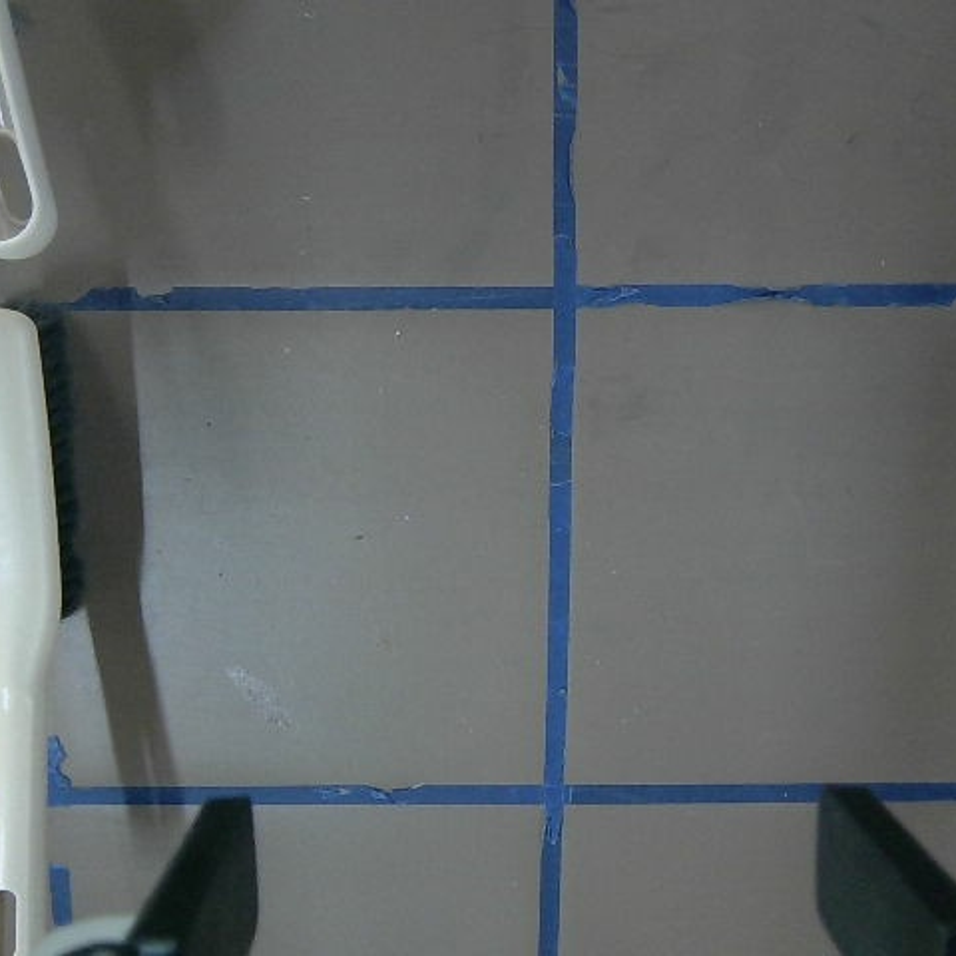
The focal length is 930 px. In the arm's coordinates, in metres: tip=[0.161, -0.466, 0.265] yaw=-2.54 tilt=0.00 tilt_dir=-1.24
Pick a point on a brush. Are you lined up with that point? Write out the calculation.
Brush: pixel (6, 399)
Going straight down, the gripper lands at: (487, 539)
Gap right in the image ≈ -0.190 m
Gap up in the image ≈ 0.070 m
Image right, in the arm's axes = (cos(yaw), sin(yaw)) = (cos(-2.54), sin(-2.54)) = (-0.824, -0.566)
Image up, in the arm's axes = (-sin(yaw), cos(yaw)) = (0.566, -0.824)
Move = gap right × image right + gap up × image up = -0.190 × (-0.824, -0.566) + 0.070 × (0.566, -0.824) = (0.196, 0.050) m
Goal = tip + move = (0.161, -0.466) + (0.196, 0.050) = (0.357, -0.416) m
Length of the move = √(0.196² + 0.050²) = 0.202 m
Lined up (within 0.02 m)? 0.202 ≥ 0.02, so no
